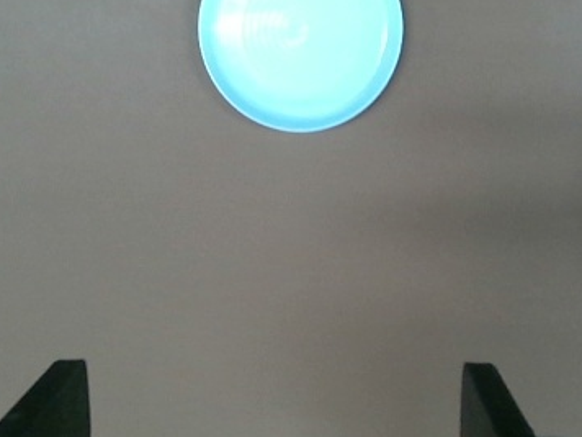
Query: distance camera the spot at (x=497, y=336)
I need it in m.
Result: about 0.638 meters
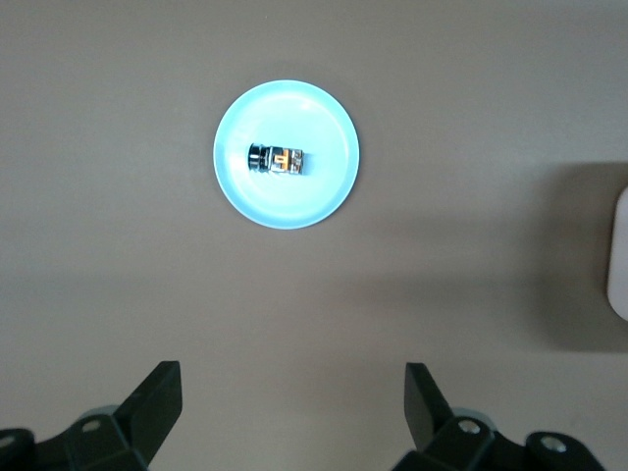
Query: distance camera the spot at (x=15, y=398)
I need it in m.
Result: about 0.554 meters
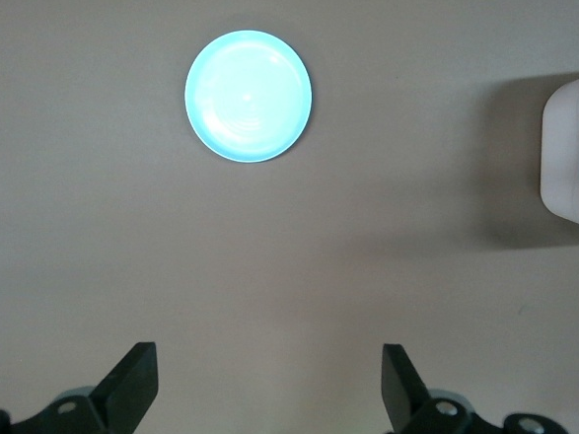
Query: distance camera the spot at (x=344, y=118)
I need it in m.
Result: about 0.574 meters
